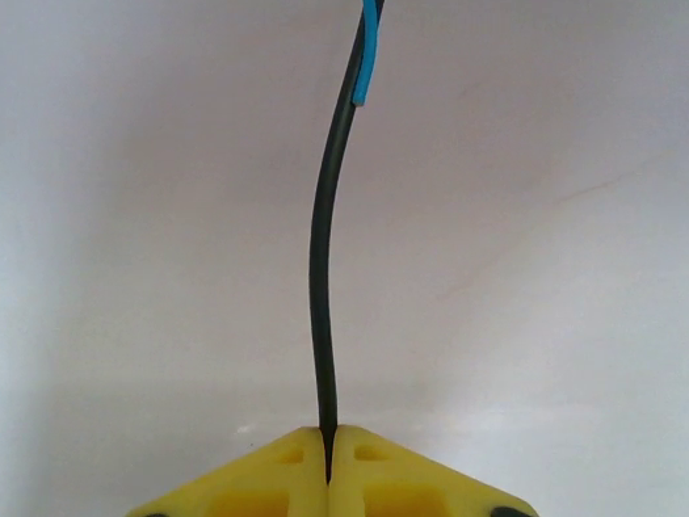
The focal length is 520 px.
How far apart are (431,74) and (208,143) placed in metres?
0.07

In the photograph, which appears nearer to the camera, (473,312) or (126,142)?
(126,142)

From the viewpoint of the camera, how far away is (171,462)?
16.0 centimetres

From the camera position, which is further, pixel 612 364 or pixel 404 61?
pixel 612 364

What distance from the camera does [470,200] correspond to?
15.8 cm

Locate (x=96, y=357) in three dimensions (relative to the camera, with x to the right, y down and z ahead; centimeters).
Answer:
(-7.5, 3.0, 15.2)

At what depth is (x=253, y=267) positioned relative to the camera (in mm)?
153

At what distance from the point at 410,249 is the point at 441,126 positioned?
0.04 meters

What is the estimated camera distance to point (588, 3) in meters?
0.15

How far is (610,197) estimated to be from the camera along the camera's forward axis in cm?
16.3

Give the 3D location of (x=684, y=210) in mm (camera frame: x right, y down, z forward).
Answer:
(107, -15, 167)

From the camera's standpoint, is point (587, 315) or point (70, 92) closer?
point (70, 92)

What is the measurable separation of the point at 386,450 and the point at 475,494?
0.65 inches

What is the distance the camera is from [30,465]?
0.509ft

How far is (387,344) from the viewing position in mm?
162

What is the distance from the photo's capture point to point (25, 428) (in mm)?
153

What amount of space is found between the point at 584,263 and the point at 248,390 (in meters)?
0.11

